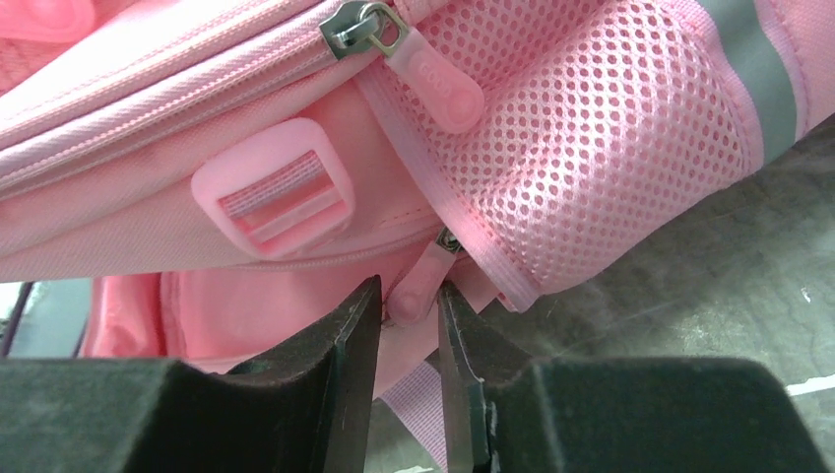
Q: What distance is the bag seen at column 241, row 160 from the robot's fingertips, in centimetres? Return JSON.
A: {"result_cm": 7.1}
